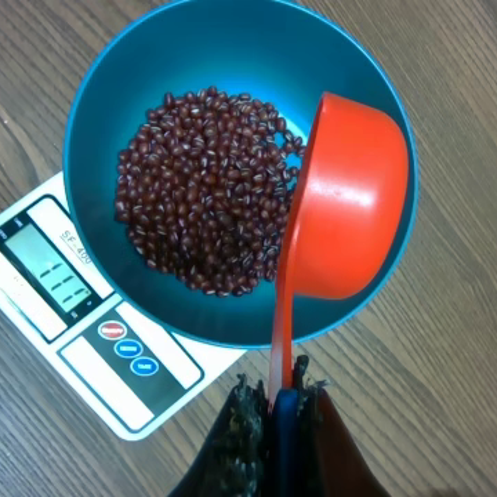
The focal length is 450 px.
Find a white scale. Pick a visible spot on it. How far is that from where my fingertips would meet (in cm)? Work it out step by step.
Where the fingertips would meet: at (291, 411), depth ≈ 9.5 cm
White scale: at (135, 367), depth ≈ 26.5 cm
Ahead = object depth - fingertip depth = 26.5 - 9.5 = 17.0 cm
Right of the fingertips ≈ -9.3 cm
Down from the fingertips ≈ 3.7 cm
Total distance = √(ahead² + right² + down²) = √(17.0² + (-9.3)² + 3.7²) = 19.7 cm
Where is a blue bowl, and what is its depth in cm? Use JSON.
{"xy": [258, 47], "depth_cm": 24.4}
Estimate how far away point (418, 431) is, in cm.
34.2
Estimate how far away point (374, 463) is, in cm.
32.9
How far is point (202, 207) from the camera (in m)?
0.242
